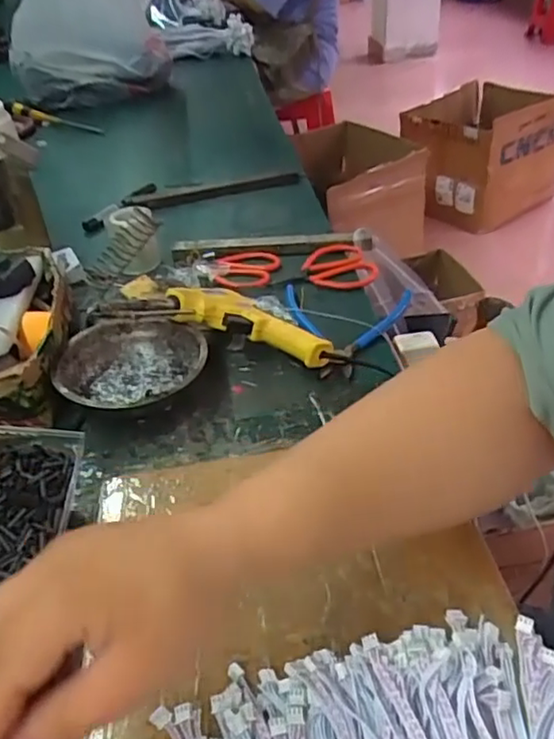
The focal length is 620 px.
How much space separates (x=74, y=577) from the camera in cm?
24.5

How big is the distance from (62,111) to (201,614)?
3.951 ft

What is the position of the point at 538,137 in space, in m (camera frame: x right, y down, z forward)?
(0.856, -0.759, 1.980)

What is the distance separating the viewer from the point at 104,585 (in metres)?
0.246

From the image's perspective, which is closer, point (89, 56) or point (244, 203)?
point (244, 203)

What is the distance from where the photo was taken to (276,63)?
1863mm

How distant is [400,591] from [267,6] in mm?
1736

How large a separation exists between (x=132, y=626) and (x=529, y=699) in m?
0.222

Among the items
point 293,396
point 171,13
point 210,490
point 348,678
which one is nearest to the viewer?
point 348,678

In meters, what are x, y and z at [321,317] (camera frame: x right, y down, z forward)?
(0.043, -0.051, 0.605)

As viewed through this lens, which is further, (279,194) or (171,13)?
(171,13)

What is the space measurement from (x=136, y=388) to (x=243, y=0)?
5.440ft

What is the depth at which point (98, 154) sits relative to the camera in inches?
44.72

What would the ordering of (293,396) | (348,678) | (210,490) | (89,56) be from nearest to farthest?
(348,678), (210,490), (293,396), (89,56)

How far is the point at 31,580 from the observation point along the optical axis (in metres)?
0.253

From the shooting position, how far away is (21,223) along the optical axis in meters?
0.749

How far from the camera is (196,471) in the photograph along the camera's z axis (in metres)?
0.482

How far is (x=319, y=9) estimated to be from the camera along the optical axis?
190.4cm

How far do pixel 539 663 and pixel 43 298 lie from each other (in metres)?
0.506

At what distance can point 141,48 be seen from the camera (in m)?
1.187

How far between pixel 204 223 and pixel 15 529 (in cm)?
53.3

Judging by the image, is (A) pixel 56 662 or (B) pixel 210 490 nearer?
(A) pixel 56 662

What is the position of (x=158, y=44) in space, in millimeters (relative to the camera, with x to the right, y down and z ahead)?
(-237, -651, 1227)
